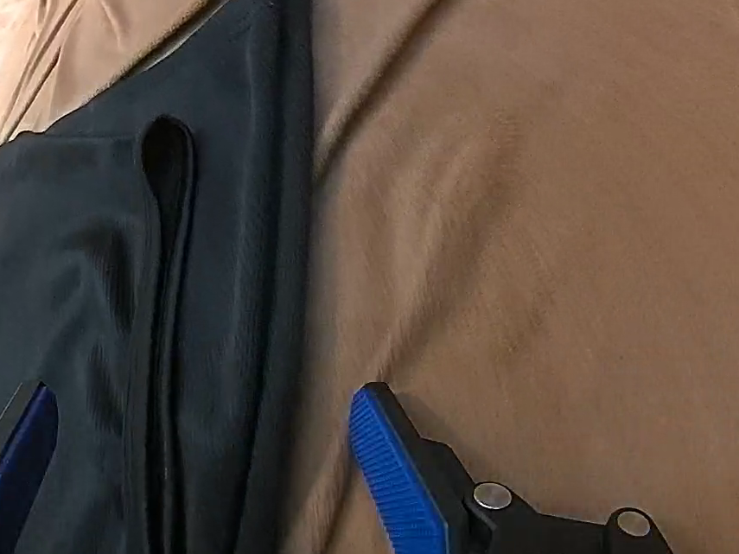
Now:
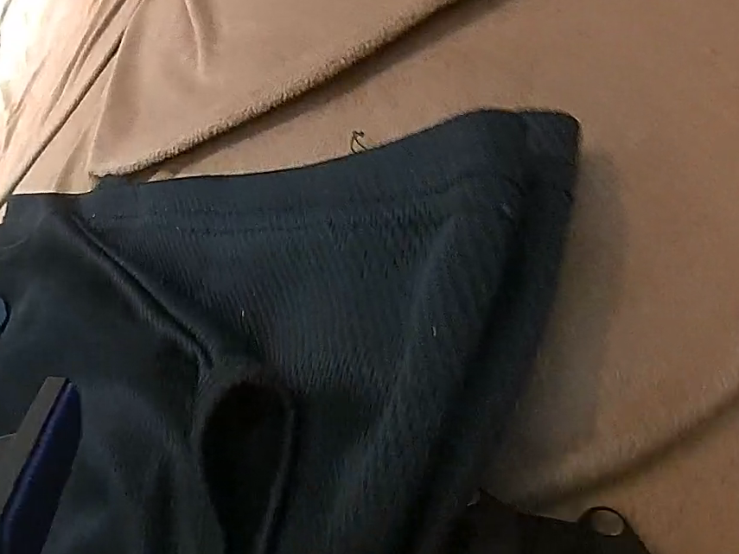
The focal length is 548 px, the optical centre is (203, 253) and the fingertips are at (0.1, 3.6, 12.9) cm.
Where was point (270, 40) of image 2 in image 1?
[163, 11]
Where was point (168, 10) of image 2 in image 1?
[94, 22]
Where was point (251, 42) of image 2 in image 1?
[152, 16]
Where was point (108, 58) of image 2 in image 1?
[50, 68]
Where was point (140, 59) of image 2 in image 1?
[75, 56]
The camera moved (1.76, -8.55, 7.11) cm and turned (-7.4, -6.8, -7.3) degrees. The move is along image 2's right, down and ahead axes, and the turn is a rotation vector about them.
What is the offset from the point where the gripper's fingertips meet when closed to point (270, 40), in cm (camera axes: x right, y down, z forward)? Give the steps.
In image 1: (163, 11)
Lens distortion: too large to triangulate
Estimated depth ≈ 16.9 cm
Right of the camera ≈ 2.2 cm
Down from the camera ≈ -7.0 cm
From the fingertips = (right, down, depth) - fingertips = (2.2, -7.0, 16.9) - (0.1, 3.6, 12.9) = (2.1, -10.6, 4.0) cm
Is that point where the fingertips would close? no
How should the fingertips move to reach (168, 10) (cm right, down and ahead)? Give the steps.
In image 1: (94, 22)
Lens distortion: too large to triangulate
Estimated depth ≈ 23.3 cm
Right of the camera ≈ -1.6 cm
Down from the camera ≈ -11.1 cm
From the fingertips = (right, down, depth) - fingertips = (-1.6, -11.1, 23.3) - (0.1, 3.6, 12.9) = (-1.7, -14.7, 10.4) cm
Is that point where the fingertips would close? no
